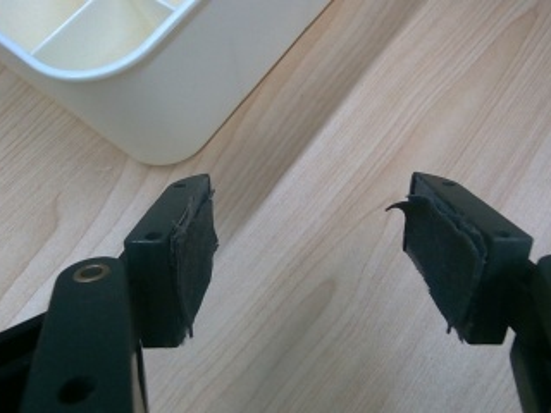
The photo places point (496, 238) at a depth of 6.8 cm.
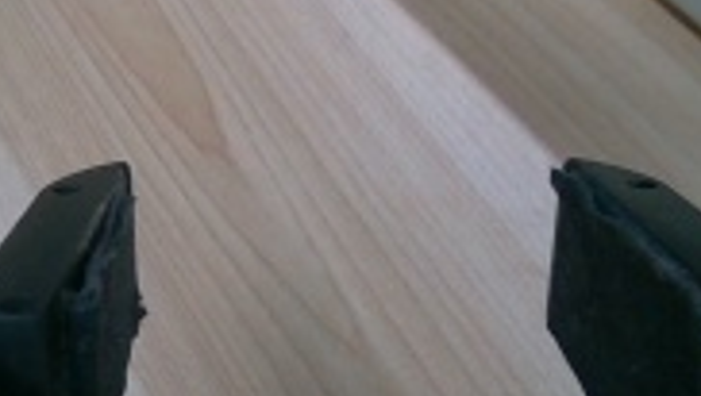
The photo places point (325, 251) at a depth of 17.0 cm.
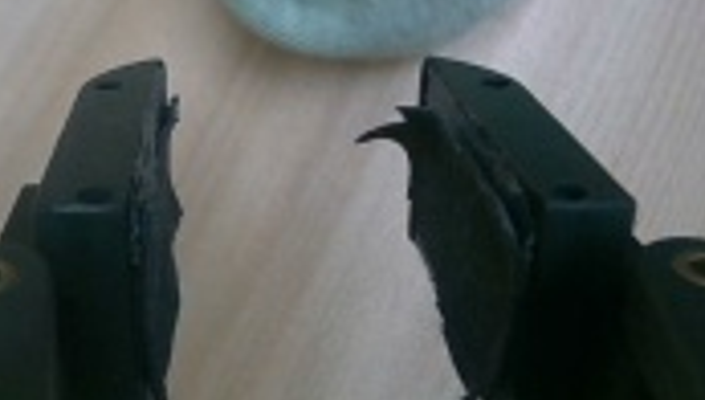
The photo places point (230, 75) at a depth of 15.6 cm.
